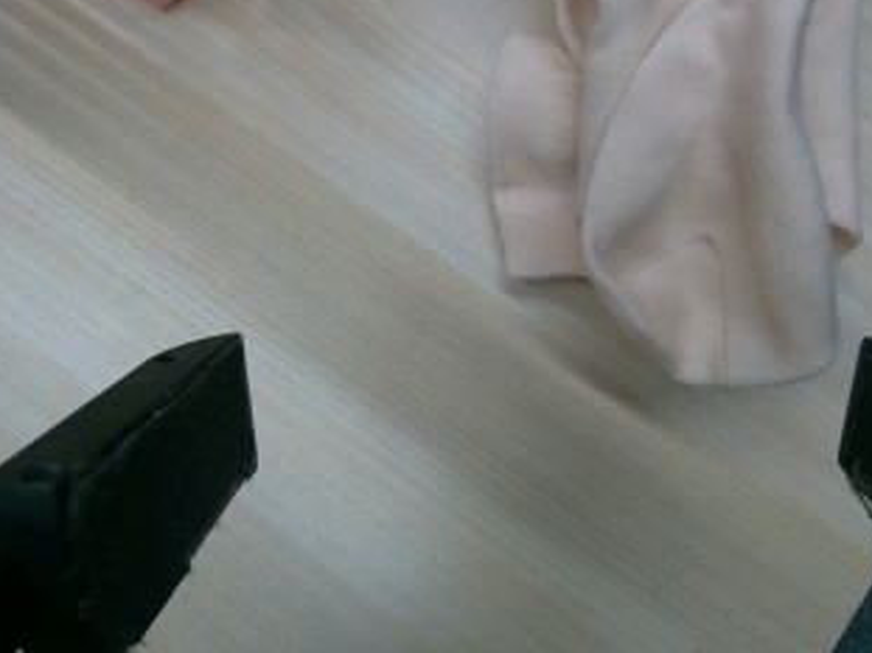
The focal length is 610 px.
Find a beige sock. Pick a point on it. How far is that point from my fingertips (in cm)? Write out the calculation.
Where the fingertips would meet: at (540, 351), depth ≈ 11.2 cm
Beige sock: at (730, 239), depth ≈ 15.2 cm
Forward = object depth - fingertip depth = 15.2 - 11.2 = 4.0 cm
Right of the fingertips ≈ 5.1 cm
Down from the fingertips ≈ -2.6 cm
Straight-line distance = sqrt(forward^2 + right^2 + down^2) = sqrt(4.0^2 + 5.1^2 + (-2.6)^2) = 7.0 cm
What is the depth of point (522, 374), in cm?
15.9
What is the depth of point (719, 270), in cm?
15.3
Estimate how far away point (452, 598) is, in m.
0.152
